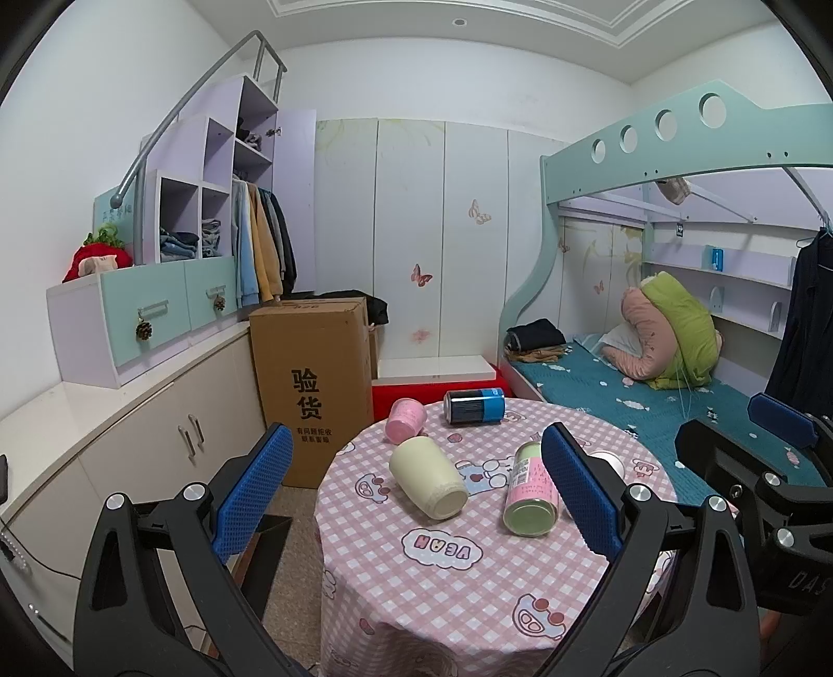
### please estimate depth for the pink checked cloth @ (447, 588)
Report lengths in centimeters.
about 25.7 centimeters

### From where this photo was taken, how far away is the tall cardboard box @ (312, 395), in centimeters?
about 119.3 centimeters

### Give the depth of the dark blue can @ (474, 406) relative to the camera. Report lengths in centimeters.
about 57.9 centimeters

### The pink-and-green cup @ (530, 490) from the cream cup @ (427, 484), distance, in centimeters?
about 12.4 centimeters

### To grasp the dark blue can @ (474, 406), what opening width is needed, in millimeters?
about 70 millimeters

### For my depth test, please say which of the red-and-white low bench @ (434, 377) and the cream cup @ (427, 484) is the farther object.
the red-and-white low bench

